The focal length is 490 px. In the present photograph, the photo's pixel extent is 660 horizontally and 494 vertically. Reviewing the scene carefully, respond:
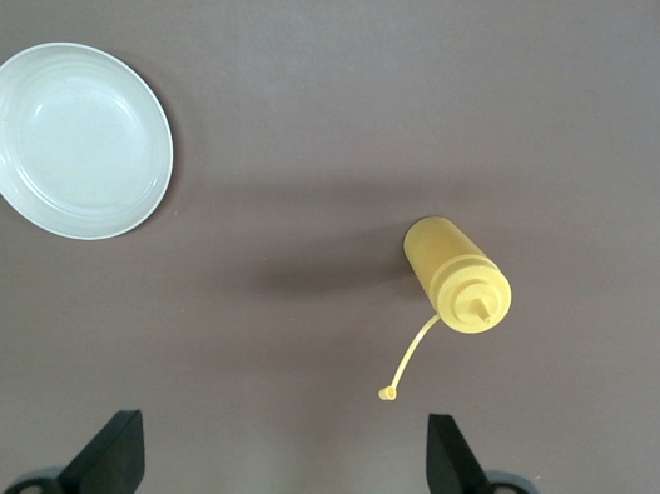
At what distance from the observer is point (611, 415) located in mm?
627

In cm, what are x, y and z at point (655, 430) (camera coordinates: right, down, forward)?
(42.7, 24.2, 63.6)

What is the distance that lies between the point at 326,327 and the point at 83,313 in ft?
0.953

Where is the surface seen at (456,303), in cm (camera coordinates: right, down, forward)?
(10.2, 4.6, 39.2)

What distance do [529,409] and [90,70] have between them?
2.116 feet

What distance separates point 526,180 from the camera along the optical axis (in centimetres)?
53.5

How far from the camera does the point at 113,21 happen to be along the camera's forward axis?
478 mm

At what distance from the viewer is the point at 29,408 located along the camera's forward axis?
605mm

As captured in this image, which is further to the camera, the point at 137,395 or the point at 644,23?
the point at 137,395

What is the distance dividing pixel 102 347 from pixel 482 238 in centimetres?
47.1

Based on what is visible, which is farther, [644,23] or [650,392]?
[650,392]

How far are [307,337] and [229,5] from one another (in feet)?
1.220

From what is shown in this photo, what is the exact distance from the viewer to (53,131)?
50.2cm

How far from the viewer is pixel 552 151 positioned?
0.526 meters

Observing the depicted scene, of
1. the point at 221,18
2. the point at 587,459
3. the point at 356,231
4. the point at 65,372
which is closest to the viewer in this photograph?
the point at 221,18

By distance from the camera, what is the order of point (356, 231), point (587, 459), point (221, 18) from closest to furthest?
point (221, 18) → point (356, 231) → point (587, 459)

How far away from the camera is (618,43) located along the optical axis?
1.625ft

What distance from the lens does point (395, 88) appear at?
1.650 ft

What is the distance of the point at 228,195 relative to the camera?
53.2 cm

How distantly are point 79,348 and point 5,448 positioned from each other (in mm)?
190

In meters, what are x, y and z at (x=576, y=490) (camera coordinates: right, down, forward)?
(0.338, 0.335, 0.662)

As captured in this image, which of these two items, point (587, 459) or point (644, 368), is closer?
point (644, 368)

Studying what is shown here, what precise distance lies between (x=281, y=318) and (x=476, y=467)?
18.43 inches
